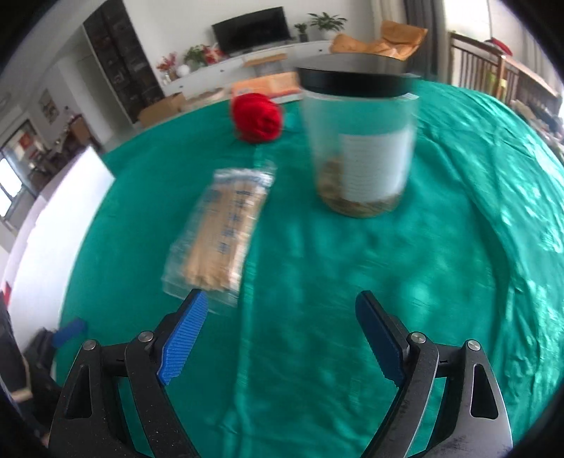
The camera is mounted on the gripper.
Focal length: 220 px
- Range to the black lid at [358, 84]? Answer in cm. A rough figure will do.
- It's about 9cm away.
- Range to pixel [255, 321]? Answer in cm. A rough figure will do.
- It's about 14cm away.
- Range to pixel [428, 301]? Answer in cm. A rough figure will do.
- It's about 12cm away.
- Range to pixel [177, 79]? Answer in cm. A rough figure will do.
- It's about 206cm away.
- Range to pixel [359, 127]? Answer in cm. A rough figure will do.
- It's about 11cm away.
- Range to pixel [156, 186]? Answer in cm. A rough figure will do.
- It's about 28cm away.
